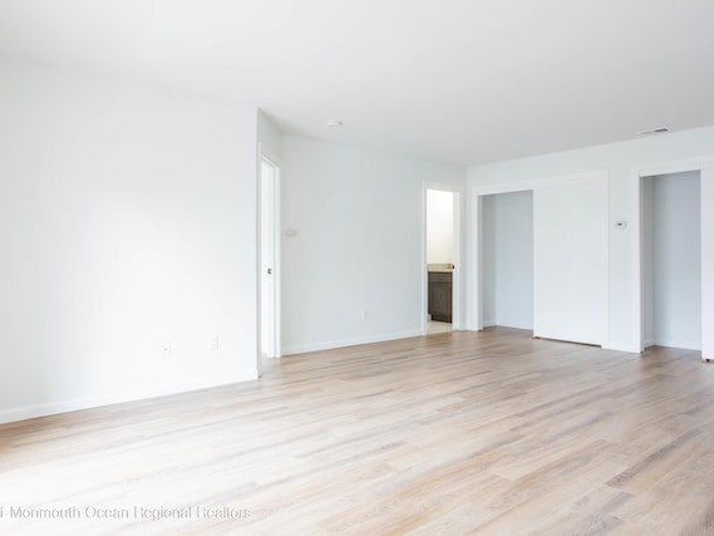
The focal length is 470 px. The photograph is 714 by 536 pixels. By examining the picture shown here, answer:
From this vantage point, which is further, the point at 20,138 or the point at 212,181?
the point at 212,181

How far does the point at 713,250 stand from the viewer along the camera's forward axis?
17.0ft

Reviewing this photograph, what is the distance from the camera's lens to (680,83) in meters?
3.87

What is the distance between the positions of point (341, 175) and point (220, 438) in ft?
12.8

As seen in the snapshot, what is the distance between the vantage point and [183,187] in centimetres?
413

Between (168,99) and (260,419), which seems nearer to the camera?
(260,419)

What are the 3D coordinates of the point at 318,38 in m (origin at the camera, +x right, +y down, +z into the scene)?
(-0.25, -1.50, 3.09)

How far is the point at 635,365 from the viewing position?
5.03m

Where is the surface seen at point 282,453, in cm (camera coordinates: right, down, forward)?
(-43, 109, 277)

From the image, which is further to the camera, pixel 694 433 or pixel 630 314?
pixel 630 314

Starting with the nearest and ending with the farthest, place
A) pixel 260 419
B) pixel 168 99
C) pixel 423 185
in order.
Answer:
pixel 260 419 < pixel 168 99 < pixel 423 185

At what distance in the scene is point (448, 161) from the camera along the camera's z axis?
7.04 metres

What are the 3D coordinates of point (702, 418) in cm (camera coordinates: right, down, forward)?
(245, 107, 333)

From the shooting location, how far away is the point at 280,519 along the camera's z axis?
2065mm

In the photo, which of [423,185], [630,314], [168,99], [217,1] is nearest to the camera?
[217,1]

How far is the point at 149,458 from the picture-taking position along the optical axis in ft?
8.90

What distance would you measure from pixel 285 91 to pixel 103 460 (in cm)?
307

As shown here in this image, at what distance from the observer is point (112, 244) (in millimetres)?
3784

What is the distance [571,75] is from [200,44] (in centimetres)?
280

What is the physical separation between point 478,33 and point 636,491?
9.02ft

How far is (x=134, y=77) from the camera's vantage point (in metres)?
3.77

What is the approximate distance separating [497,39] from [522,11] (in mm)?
349

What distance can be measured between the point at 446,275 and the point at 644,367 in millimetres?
3745
